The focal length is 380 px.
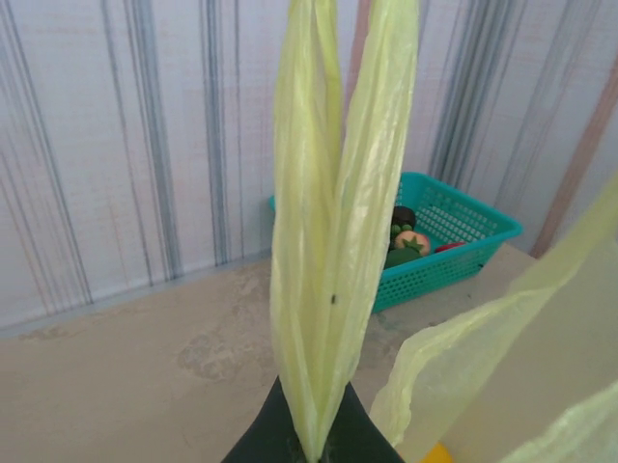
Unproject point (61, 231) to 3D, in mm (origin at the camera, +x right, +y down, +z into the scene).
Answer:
(-324, 4, 495)

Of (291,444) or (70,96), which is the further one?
(70,96)

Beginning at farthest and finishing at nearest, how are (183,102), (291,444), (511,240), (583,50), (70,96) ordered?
(511,240) → (583,50) → (183,102) → (70,96) → (291,444)

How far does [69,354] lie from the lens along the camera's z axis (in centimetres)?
45.7

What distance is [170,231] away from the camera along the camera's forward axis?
0.586 meters

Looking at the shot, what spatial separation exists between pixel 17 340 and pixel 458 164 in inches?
34.50

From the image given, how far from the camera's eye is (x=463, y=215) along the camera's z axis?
0.696 meters

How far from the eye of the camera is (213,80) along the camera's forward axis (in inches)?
20.51

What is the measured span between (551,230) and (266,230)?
567 millimetres

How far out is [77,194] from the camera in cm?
48.7

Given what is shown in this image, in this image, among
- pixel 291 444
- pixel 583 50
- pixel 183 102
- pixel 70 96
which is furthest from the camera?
pixel 583 50

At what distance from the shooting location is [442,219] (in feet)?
2.409

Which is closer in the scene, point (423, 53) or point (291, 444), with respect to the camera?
point (291, 444)

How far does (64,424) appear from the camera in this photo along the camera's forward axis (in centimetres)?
38.2

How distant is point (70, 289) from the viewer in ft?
1.756

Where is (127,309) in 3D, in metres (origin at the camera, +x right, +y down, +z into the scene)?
(-0.252, 0.114, 0.532)

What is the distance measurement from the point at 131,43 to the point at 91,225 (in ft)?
0.797

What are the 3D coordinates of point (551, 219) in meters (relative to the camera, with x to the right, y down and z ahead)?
(0.490, -0.019, 0.741)

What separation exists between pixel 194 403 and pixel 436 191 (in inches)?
22.56

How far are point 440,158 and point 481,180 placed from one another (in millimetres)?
104

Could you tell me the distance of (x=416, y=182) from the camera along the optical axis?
2.530 ft

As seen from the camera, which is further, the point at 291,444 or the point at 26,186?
the point at 26,186

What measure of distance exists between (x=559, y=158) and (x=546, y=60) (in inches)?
7.21
